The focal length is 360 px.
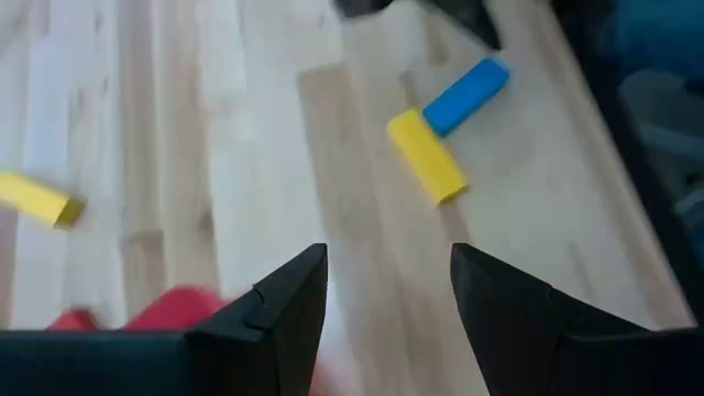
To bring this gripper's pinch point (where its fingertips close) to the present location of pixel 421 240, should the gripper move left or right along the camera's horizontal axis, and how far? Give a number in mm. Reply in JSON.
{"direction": "right", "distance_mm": 40}

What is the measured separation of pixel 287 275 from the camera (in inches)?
3.25

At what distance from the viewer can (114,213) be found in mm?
299

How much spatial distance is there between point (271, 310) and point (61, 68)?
1.373 feet

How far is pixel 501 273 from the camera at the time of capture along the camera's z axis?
8.5 centimetres

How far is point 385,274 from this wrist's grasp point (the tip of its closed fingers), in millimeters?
159

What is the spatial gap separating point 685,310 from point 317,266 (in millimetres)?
280

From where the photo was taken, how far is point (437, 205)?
0.896 feet

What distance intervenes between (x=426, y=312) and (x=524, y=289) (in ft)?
0.622

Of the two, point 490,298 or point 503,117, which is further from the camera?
point 503,117

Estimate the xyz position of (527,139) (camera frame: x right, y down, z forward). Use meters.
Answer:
(0.136, -0.049, 0.279)

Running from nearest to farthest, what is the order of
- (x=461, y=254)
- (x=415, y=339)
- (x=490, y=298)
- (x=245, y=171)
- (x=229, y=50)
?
(x=490, y=298) < (x=461, y=254) < (x=415, y=339) < (x=245, y=171) < (x=229, y=50)

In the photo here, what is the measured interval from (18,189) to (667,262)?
1.664 feet

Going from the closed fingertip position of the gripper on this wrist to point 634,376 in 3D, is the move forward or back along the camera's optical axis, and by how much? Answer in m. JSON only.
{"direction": "back", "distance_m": 0.066}

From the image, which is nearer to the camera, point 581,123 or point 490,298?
point 490,298

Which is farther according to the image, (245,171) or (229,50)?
(229,50)

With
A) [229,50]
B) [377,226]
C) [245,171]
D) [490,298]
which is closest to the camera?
[490,298]

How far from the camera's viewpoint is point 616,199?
260mm

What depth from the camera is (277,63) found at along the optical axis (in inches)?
12.69

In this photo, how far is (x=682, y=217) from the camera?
0.820 ft

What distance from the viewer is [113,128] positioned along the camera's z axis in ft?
1.056

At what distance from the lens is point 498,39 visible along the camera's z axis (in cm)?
23.0

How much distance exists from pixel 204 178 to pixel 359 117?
0.141 metres

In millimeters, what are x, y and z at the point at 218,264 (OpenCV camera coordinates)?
(-107, 50, 279)

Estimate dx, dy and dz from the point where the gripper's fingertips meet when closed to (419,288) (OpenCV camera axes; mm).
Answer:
(37, 44, 149)

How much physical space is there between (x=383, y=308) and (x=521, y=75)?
0.220 meters

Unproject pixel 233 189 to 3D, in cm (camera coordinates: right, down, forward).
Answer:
(-10.0, -1.0, 29.4)
